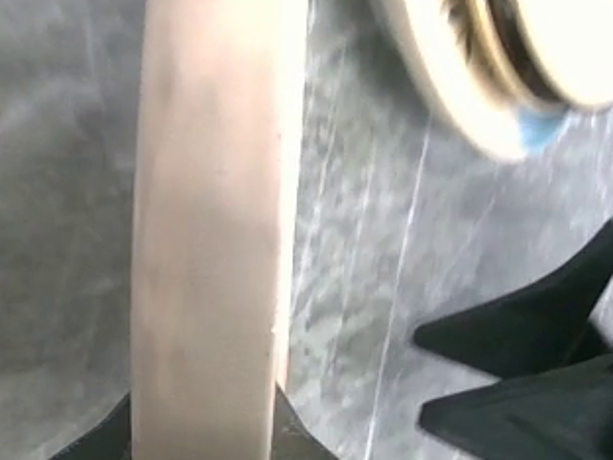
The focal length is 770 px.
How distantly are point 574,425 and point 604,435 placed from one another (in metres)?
0.01

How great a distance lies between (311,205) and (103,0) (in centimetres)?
13.2

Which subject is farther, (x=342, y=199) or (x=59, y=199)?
(x=342, y=199)

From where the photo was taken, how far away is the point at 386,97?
40.4 centimetres

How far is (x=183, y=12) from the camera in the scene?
0.08 meters

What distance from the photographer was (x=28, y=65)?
25.0 cm

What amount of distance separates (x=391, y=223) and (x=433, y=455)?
137 millimetres

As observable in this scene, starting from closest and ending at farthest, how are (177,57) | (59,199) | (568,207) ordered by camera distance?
(177,57)
(59,199)
(568,207)

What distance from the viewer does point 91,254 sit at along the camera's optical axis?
26.6 cm

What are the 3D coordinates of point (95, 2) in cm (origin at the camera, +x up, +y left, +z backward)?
(7.9, 7.4, -27.0)

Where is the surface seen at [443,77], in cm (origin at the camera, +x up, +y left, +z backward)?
(6.6, -5.9, -34.9)

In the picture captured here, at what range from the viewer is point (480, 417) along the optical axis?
31.5 centimetres

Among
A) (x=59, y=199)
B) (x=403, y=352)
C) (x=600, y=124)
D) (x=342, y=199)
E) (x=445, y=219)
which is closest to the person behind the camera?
(x=59, y=199)

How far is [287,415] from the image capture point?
0.369 ft

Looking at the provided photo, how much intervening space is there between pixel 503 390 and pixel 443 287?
0.439 feet

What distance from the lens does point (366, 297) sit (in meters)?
0.39

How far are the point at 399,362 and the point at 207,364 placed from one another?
342 millimetres

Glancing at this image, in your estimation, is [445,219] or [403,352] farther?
[445,219]

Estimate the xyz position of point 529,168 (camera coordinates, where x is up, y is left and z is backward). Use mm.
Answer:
(40, -147, -528)

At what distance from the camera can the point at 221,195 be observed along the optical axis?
0.254 feet

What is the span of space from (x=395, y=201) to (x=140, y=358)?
1.102ft

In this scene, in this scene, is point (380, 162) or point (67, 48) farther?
point (380, 162)

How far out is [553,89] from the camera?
1.207 feet
